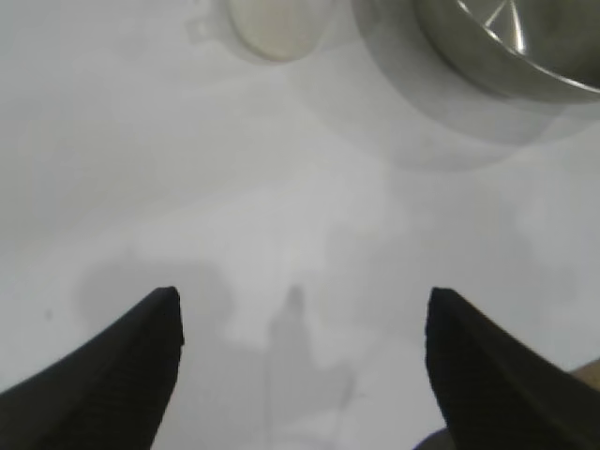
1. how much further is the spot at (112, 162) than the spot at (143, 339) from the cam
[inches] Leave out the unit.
7.7
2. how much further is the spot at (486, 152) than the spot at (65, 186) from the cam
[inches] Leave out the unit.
1.7
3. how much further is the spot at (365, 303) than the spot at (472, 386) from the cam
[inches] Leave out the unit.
8.0
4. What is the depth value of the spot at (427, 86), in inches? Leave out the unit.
13.0
